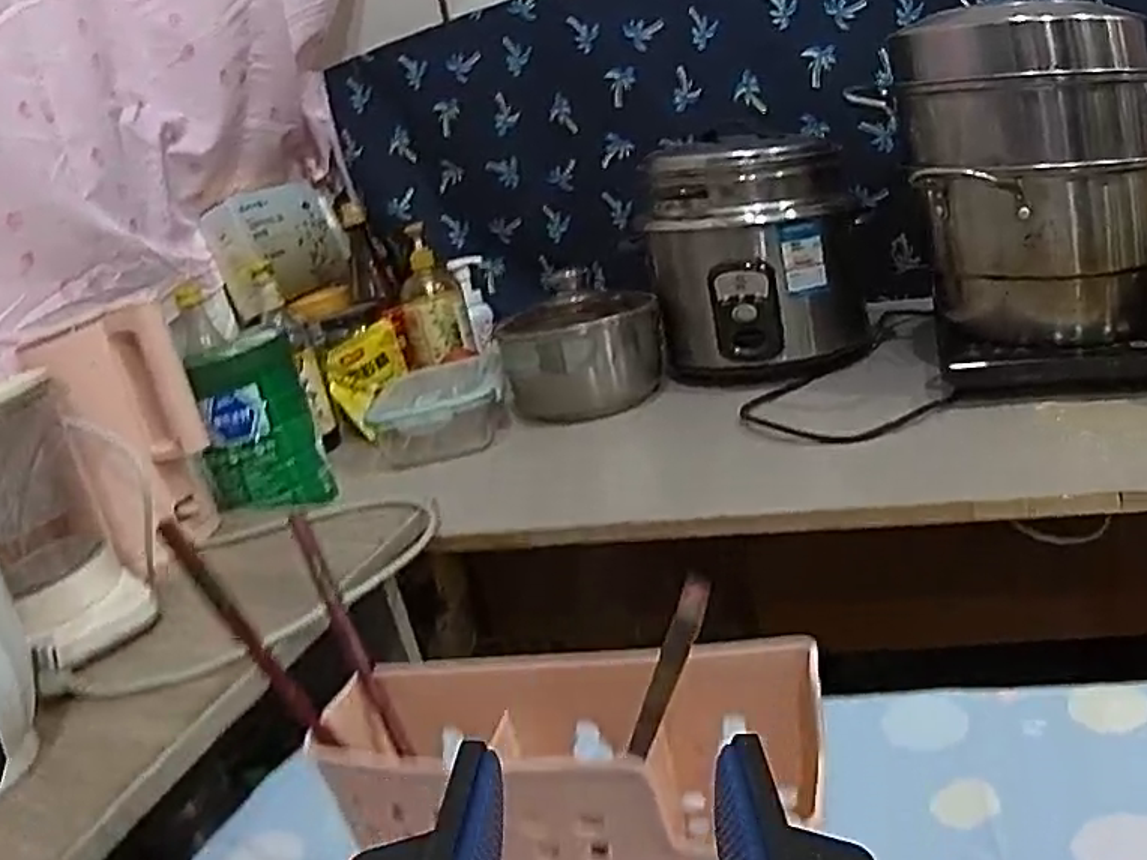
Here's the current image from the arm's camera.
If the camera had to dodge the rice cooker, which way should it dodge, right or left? left
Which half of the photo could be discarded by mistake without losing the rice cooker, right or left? left
